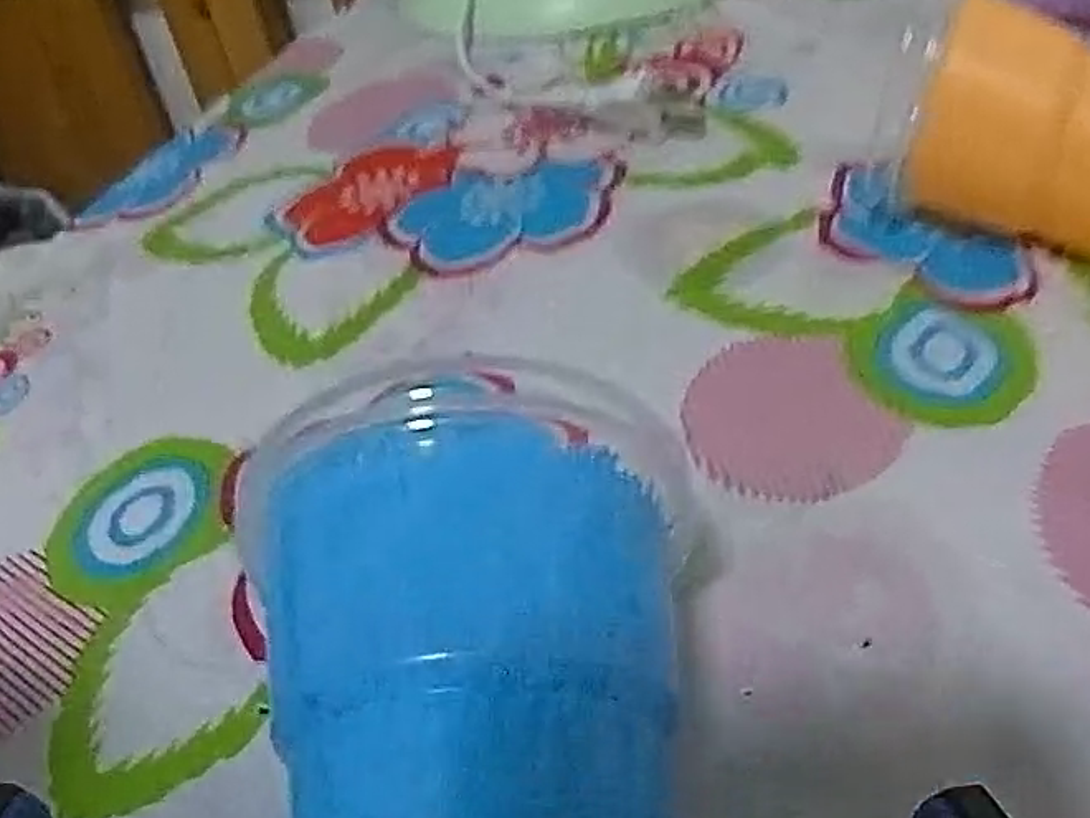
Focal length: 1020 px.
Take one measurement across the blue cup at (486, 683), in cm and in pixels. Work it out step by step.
Real span ~ 5.9 cm
Edge pixels: (268, 683), (681, 683)
Apparent span = 681 - 268 = 413 px
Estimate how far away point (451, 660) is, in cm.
12.8
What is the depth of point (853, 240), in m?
0.270
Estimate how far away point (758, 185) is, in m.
0.297
